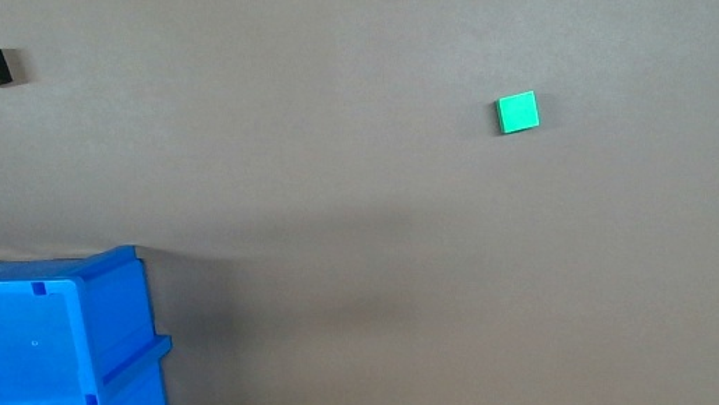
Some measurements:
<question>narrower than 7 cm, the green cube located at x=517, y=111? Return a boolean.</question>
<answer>True</answer>
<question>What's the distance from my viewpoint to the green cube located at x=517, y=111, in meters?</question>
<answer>Looks like 0.550 m.</answer>
